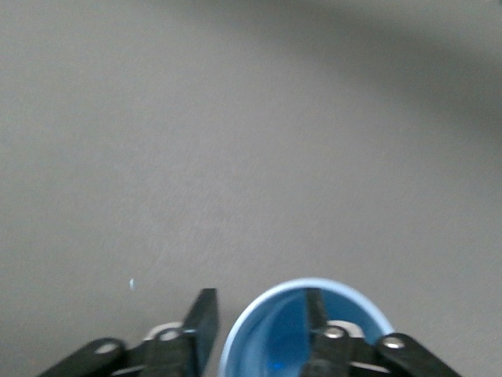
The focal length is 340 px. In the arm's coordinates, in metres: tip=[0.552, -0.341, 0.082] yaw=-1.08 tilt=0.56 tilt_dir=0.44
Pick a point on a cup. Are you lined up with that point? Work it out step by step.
Cup: at (265, 353)
Where the gripper would land: (262, 324)
Gap right in the image ≈ 0.002 m
Gap up in the image ≈ -0.013 m
Image right, in the arm's axes = (cos(yaw), sin(yaw)) = (cos(-1.08), sin(-1.08)) = (0.471, -0.882)
Image up, in the arm's axes = (-sin(yaw), cos(yaw)) = (0.882, 0.471)
Move = gap right × image right + gap up × image up = 0.002 × (0.471, -0.882) + (-0.013) × (0.882, 0.471) = (-0.011, -0.008) m
New position = tip + move = (0.552, -0.341) + (-0.011, -0.008) = (0.541, -0.349) m
Distance to move = √((-0.011)² + (-0.008)²) = 0.014 m
Lined up (within 0.02 m)? 0.014 < 0.02, so yes
